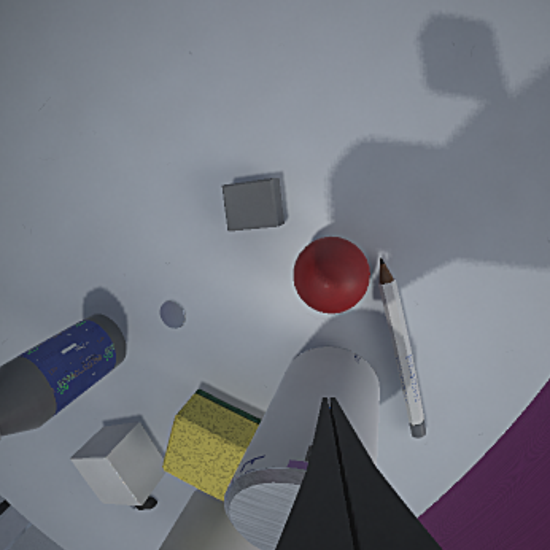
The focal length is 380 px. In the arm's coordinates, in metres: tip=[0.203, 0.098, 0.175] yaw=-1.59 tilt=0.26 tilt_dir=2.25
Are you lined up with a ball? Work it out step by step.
Ball: at (331, 275)
Spot straight below the gripper: (348, 323)
Offset right in the picture ≈ -0.007 m
Offset up in the picture ≈ 0.041 m
Picture right, in the arm's axes = (cos(yaw), sin(yaw)) = (cos(-1.59), sin(-1.59)) = (-0.019, -1.000)
Picture up, in the arm's axes = (-sin(yaw), cos(yaw)) = (1.000, -0.019)
Move = offset right × picture right + offset up × picture up = -0.007 × (-0.019, -1.000) + 0.041 × (1.000, -0.019) = (0.041, 0.006) m
Target = tip + move = (0.203, 0.098) + (0.041, 0.006) = (0.244, 0.104) m
Length of the move = √(0.041² + 0.006²) = 0.041 m
Lined up (within 0.02 m)? 0.041 ≥ 0.02, so no
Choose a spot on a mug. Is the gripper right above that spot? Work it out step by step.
Mug: at (215, 549)
Spot straight below the gripper: (348, 323)
Offset right in the picture ≈ -0.087 m
Offset up in the picture ≈ -0.172 m
Picture right, in the arm's axes = (cos(yaw), sin(yaw)) = (cos(-1.59), sin(-1.59)) = (-0.019, -1.000)
Picture up, in the arm's axes = (-sin(yaw), cos(yaw)) = (1.000, -0.019)
Move = offset right × picture right + offset up × picture up = -0.087 × (-0.019, -1.000) + (-0.172) × (1.000, -0.019) = (-0.170, 0.090) m
Target = tip + move = (0.203, 0.098) + (-0.170, 0.090) = (0.033, 0.188) m
Length of the move = √((-0.170)² + 0.090²) = 0.192 m
Lined up (within 0.02 m)? 0.192 ≥ 0.02, so no
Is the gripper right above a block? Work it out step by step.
Block: at (253, 204)
Spot straight below the gripper: (348, 323)
Offset right in the picture ≈ -0.054 m
Offset up in the picture ≈ 0.075 m
Picture right, in the arm's axes = (cos(yaw), sin(yaw)) = (cos(-1.59), sin(-1.59)) = (-0.019, -1.000)
Picture up, in the arm's axes = (-sin(yaw), cos(yaw)) = (1.000, -0.019)
Move = offset right × picture right + offset up × picture up = -0.054 × (-0.019, -1.000) + 0.075 × (1.000, -0.019) = (0.076, 0.053) m
Target = tip + move = (0.203, 0.098) + (0.076, 0.053) = (0.279, 0.151) m
Length of the move = √(0.076² + 0.053²) = 0.093 m
Lined up (within 0.02 m)? 0.093 ≥ 0.02, so no
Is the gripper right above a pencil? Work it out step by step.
Pencil: at (401, 350)
Spot straight below the gripper: (348, 323)
Offset right in the picture ≈ 0.034 m
Offset up in the picture ≈ -0.013 m
Picture right, in the arm's axes = (cos(yaw), sin(yaw)) = (cos(-1.59), sin(-1.59)) = (-0.019, -1.000)
Picture up, in the arm's axes = (-sin(yaw), cos(yaw)) = (1.000, -0.019)
Move = offset right × picture right + offset up × picture up = 0.034 × (-0.019, -1.000) + (-0.013) × (1.000, -0.019) = (-0.014, -0.034) m
Target = tip + move = (0.203, 0.098) + (-0.014, -0.034) = (0.189, 0.064) m
Length of the move = √((-0.014)² + (-0.034)²) = 0.037 m
Lined up (within 0.02 m)? 0.037 ≥ 0.02, so no
